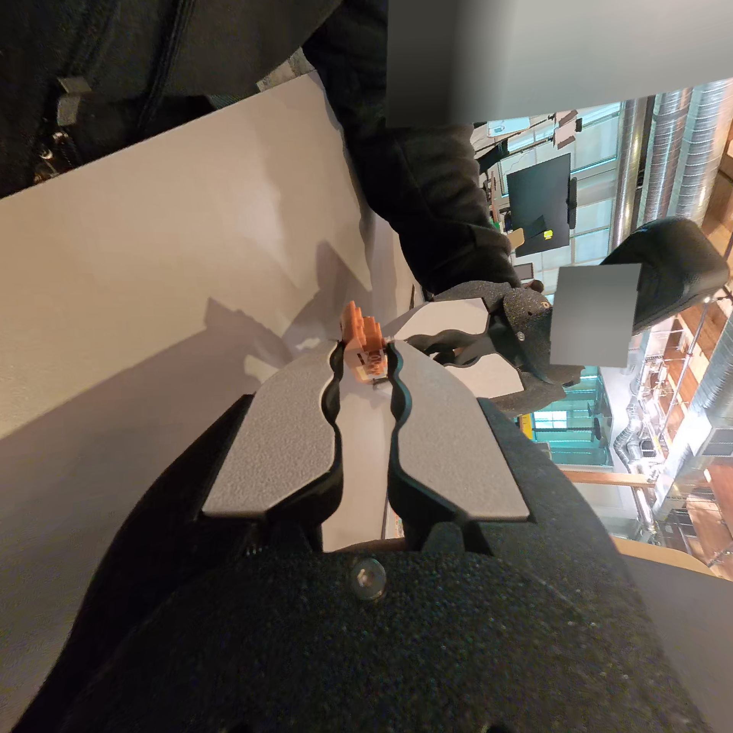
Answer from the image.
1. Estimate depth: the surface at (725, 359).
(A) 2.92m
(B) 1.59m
(A)
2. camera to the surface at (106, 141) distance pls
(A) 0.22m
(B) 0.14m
(B)
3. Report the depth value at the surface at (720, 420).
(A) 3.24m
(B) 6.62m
(A)
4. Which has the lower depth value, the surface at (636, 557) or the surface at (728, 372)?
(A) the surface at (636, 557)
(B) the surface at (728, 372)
(A)
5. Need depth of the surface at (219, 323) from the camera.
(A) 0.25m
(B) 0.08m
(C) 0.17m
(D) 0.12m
(C)
